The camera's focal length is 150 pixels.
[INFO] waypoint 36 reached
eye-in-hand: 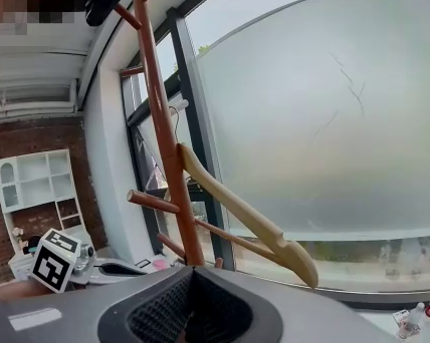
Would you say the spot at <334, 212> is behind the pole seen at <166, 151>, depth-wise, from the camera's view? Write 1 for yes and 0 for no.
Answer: 1
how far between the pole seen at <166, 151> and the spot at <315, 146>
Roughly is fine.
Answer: Around 696 mm
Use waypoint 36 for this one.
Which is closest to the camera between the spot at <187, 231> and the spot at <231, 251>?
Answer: The spot at <187, 231>
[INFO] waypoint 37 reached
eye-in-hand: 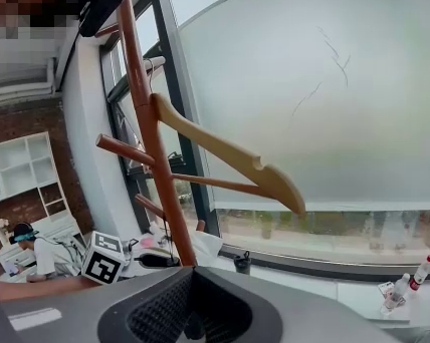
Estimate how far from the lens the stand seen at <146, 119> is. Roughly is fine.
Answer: Around 225 mm
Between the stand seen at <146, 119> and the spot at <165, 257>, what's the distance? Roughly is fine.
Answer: Around 284 mm
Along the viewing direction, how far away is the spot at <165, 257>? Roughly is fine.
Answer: Around 292 mm
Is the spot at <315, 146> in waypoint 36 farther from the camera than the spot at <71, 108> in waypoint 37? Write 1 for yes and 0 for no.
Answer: 0
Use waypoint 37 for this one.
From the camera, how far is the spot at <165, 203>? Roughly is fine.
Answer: Around 250 mm
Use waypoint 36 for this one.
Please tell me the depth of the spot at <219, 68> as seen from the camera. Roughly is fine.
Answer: Around 886 mm
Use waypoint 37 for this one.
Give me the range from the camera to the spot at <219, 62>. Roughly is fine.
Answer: Around 784 mm
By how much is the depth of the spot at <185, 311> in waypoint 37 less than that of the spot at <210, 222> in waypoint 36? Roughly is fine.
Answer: 853 mm
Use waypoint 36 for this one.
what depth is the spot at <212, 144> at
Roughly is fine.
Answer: Around 973 mm
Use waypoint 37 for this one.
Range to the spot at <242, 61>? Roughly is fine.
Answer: Around 724 mm
